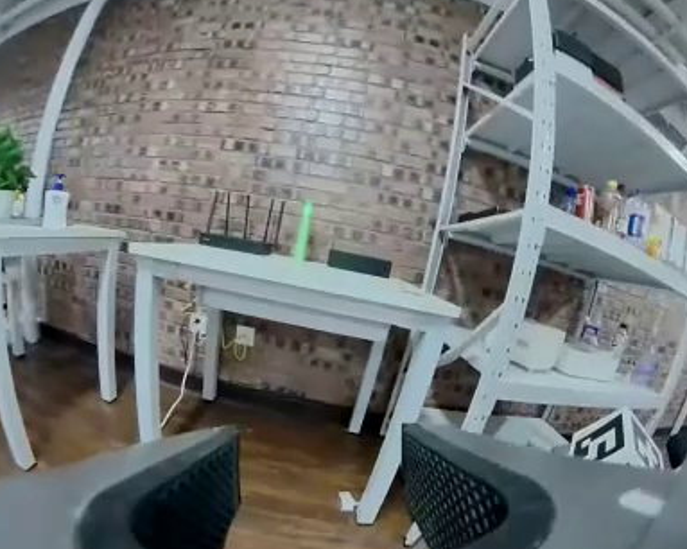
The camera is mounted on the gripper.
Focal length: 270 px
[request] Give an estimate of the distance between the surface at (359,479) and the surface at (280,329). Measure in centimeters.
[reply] approx. 71.2 centimetres
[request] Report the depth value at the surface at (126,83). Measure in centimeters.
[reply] approx. 104.6 centimetres
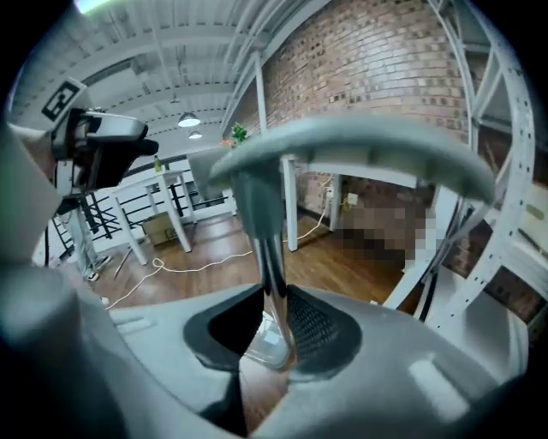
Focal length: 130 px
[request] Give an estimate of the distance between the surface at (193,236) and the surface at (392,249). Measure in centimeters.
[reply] approx. 192.4 centimetres
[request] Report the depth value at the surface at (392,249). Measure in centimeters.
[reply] approx. 75.5 centimetres
